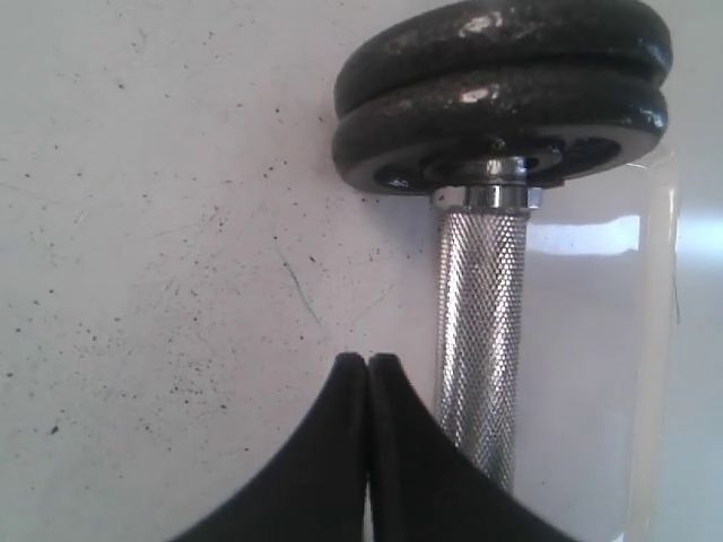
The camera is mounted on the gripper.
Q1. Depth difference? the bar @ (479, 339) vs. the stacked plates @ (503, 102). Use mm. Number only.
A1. 46

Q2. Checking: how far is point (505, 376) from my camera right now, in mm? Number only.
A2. 176

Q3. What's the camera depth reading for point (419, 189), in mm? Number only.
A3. 182

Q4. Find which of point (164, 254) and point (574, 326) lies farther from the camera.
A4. point (574, 326)

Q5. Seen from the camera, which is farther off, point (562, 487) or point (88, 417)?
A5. point (562, 487)

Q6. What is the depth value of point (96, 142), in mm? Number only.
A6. 143

